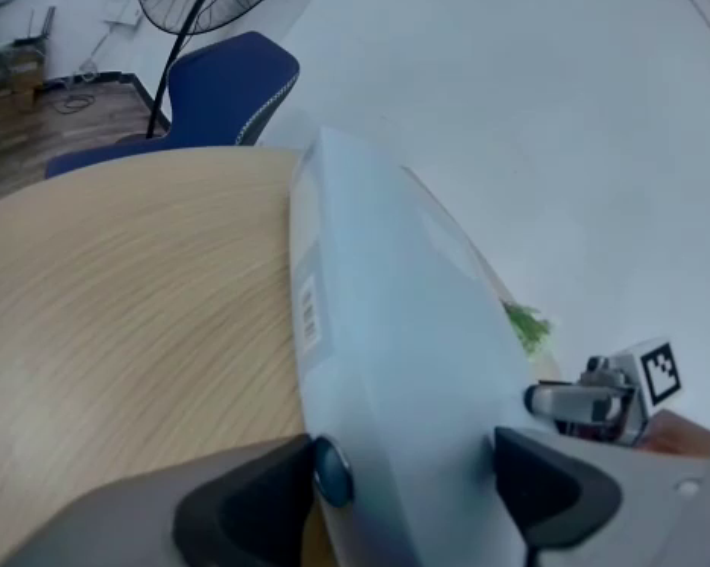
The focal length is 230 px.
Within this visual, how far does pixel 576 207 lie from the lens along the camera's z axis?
1.657 feet

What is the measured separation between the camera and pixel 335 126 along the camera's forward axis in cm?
77.0

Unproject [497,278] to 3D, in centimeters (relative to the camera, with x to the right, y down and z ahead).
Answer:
(47.3, -2.8, 67.8)

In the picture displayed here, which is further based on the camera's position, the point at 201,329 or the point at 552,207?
the point at 552,207

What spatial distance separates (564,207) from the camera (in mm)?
526

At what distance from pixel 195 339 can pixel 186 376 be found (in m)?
0.022

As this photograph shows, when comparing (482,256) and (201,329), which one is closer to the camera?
(201,329)

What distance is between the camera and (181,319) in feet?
0.382

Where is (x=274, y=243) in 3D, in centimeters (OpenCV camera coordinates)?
(-6.6, -3.3, 19.1)

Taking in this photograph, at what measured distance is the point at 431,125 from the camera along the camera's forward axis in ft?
2.083

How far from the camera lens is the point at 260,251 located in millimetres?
178

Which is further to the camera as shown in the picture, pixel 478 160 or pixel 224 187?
pixel 478 160

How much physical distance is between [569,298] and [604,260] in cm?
18.3

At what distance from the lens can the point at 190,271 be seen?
136mm

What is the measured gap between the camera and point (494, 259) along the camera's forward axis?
27.32 inches

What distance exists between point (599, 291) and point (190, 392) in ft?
3.355

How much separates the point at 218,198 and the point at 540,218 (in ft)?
2.624
